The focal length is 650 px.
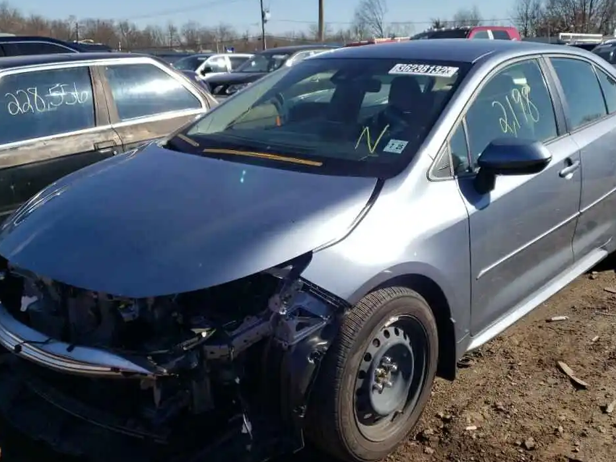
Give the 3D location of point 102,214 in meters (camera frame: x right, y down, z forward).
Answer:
(-0.86, -0.07, 2.80)

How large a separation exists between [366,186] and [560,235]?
5.02 feet

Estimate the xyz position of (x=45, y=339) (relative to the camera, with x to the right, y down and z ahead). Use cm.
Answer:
(-99, 41, 255)

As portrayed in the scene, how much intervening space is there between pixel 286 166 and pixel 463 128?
88 cm

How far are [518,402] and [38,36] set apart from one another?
912 centimetres

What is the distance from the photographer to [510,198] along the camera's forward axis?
3228 millimetres

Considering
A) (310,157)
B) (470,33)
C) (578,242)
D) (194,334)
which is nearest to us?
(194,334)

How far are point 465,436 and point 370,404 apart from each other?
577 millimetres

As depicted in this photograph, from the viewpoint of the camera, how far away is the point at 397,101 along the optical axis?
11.0 feet

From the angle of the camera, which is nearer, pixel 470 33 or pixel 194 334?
pixel 194 334

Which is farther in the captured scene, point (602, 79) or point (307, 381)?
point (602, 79)

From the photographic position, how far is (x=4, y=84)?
504 centimetres

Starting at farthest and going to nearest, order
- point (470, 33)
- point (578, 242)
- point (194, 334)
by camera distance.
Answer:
point (470, 33)
point (578, 242)
point (194, 334)

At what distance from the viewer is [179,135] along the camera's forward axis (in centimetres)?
387

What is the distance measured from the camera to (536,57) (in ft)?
12.5

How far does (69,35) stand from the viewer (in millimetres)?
61231

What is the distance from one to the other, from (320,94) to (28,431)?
2231 mm

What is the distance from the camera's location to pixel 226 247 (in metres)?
2.47

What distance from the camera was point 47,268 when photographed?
2575mm

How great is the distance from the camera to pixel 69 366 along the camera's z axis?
94.5 inches

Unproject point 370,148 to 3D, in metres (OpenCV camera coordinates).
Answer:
(0.30, -0.40, 3.11)

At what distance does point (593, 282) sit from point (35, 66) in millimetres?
4579
